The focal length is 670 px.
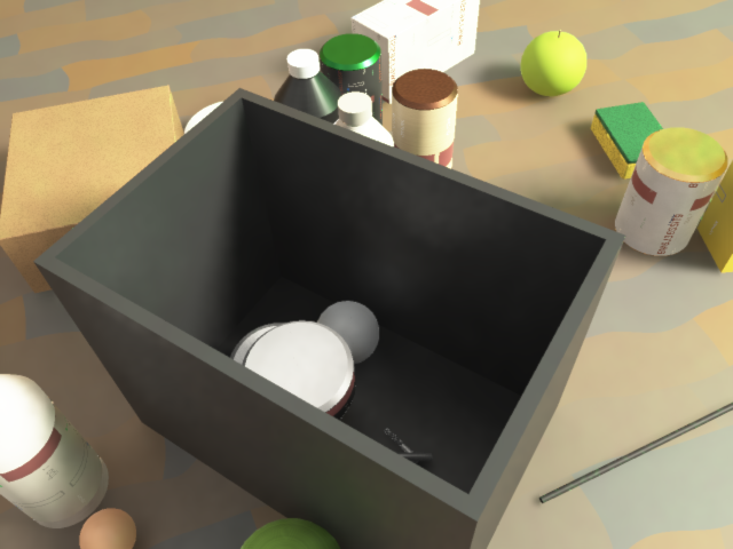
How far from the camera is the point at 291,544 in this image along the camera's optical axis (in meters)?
0.44

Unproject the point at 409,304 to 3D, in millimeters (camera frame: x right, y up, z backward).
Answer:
(37, -26, -575)

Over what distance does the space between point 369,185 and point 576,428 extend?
0.889 feet

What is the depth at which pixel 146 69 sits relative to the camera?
0.91 meters

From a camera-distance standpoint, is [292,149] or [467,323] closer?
[292,149]

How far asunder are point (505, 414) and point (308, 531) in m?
0.20

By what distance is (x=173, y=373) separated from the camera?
0.41 m

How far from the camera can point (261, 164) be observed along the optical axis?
0.55 m

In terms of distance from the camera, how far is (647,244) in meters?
0.66

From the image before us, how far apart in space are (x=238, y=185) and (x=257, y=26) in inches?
20.17

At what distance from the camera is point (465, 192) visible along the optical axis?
439mm

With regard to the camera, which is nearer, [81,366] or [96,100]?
[81,366]

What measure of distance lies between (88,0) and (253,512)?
0.86 metres

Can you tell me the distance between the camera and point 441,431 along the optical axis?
56.0cm

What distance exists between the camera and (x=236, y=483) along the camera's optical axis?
1.760 ft

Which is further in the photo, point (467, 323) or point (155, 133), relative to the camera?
point (155, 133)

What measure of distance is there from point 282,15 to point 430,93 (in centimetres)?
42.8

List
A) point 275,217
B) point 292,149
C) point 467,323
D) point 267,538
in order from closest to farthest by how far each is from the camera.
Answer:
point 267,538 → point 292,149 → point 467,323 → point 275,217

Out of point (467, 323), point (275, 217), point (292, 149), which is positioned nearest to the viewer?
point (292, 149)

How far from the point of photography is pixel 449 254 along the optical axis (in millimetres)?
495

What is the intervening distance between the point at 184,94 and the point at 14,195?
0.29 m

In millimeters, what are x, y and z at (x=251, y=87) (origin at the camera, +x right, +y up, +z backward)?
(-151, 246, -875)

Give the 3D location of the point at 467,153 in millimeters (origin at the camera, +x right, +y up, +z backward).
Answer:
(118, 141, -778)
